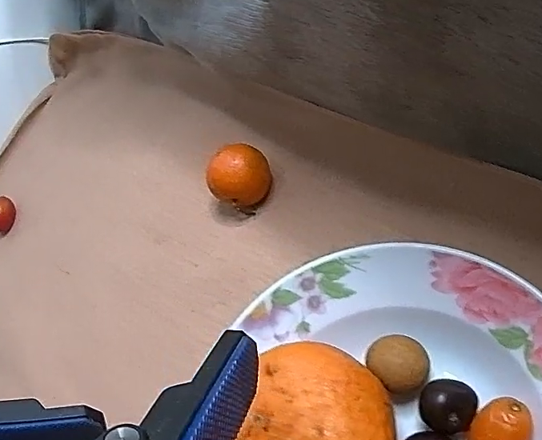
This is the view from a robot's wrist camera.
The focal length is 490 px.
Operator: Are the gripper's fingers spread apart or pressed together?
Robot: Spread apart
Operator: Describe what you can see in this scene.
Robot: A white plate with a floral border holds several round fruits in orange, brown and dark colours, and it sits on a tan surface. A small orange fruit lies on the surface away from the plate, and part of a small red one shows at the left edge. Black and blue gripper fingers reach in from the bottom.
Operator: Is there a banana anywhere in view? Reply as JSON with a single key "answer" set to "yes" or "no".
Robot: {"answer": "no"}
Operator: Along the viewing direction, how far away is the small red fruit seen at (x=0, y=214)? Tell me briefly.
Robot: Depth: 17 in.
